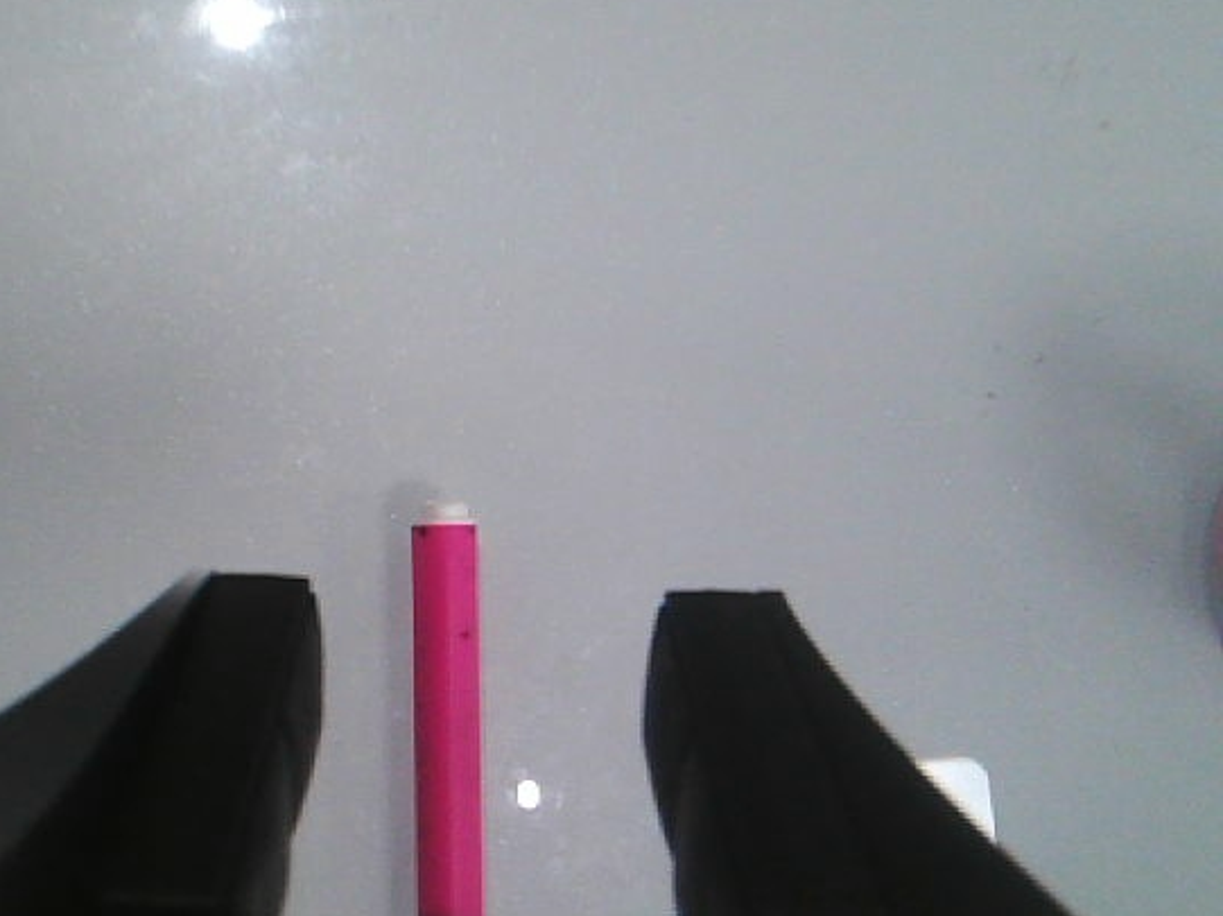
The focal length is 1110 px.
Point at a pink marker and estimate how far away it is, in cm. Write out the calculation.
Position in the image: (446, 543)
Opposite edges: (414, 721), (480, 719)
Span in pixels = sqrt((480 - 414)**2 + (721 - 719)**2) = 66 px
True span ~ 1.5 cm
Depth = focal length * true span / span in pixels = 1110 * 1.5 / 66 = 25.2 cm
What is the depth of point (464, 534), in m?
0.262
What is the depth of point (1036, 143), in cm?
30.1
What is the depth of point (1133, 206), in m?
0.301
